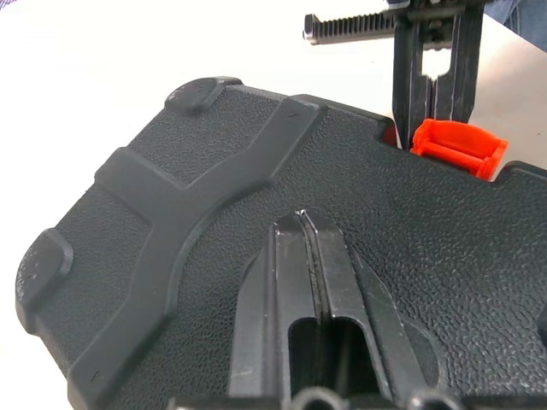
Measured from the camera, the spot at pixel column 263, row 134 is 12.3 centimeters away.
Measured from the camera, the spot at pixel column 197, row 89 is 14.3 centimeters away.
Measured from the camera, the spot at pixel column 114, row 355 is 10.1 centimeters away.
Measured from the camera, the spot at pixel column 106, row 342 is 10.4 centimeters away.
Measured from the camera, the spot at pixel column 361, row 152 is 10.9 centimeters away.
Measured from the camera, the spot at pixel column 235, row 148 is 12.4 centimeters away.
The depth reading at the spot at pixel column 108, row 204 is 13.3 centimeters.
